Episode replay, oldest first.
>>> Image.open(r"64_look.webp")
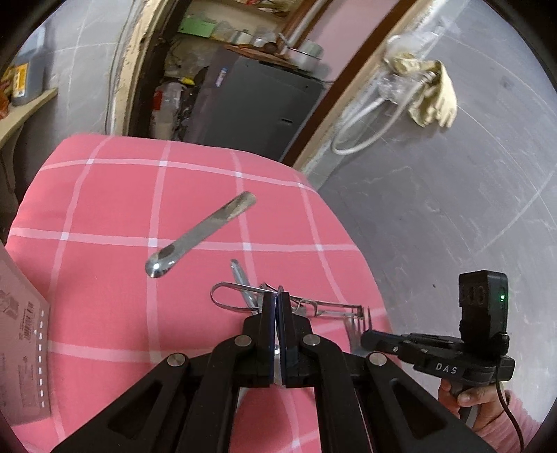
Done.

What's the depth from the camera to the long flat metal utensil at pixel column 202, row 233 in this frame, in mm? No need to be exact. 216 millimeters from the camera.
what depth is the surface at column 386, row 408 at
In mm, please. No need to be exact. I'd say 42 millimeters.
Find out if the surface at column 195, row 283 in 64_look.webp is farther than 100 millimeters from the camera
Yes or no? Yes.
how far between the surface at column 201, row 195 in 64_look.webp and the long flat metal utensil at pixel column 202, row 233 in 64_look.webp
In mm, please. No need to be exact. It comes to 51 millimeters.
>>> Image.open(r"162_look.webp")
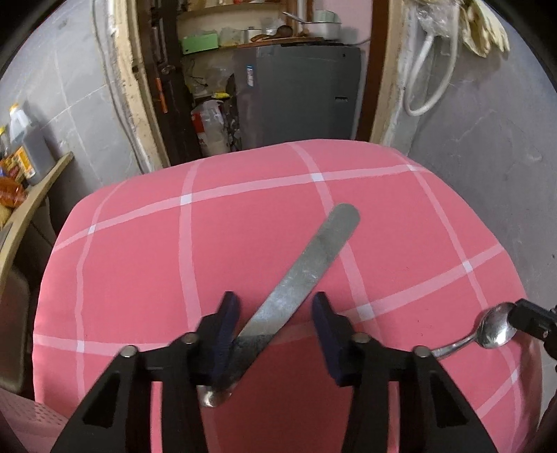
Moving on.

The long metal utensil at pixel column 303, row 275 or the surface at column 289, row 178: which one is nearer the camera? Should be the long metal utensil at pixel column 303, row 275.
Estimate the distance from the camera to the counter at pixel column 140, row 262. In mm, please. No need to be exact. Maybe 129 millimeters.
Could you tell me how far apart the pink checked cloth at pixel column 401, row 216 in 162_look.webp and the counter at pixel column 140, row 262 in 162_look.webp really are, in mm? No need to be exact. The distance is about 197 millimeters.
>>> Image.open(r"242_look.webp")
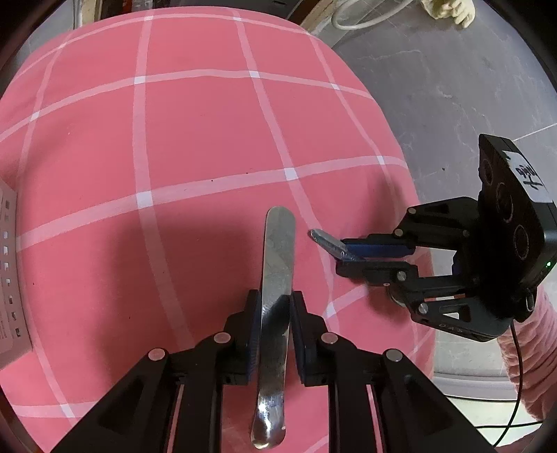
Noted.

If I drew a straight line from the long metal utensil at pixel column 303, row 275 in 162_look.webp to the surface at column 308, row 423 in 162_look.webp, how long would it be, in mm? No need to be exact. About 86 millimeters, straight-line.
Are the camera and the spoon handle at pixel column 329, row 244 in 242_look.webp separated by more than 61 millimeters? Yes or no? Yes.
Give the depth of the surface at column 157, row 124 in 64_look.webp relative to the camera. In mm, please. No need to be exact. It's about 1153 millimeters away.
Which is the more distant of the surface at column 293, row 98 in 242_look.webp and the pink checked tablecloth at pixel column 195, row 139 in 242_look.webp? Farther: the surface at column 293, row 98 in 242_look.webp
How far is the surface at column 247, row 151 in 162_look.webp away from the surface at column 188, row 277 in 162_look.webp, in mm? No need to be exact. It comes to 143 millimeters.
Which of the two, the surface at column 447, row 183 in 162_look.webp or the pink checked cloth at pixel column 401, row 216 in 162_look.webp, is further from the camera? Probably the surface at column 447, row 183 in 162_look.webp.
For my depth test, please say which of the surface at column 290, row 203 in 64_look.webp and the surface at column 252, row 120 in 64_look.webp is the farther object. That's the surface at column 252, row 120 in 64_look.webp.
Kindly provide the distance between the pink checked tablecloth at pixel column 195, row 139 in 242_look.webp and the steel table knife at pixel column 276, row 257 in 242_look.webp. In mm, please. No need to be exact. Roughly 96 millimeters.
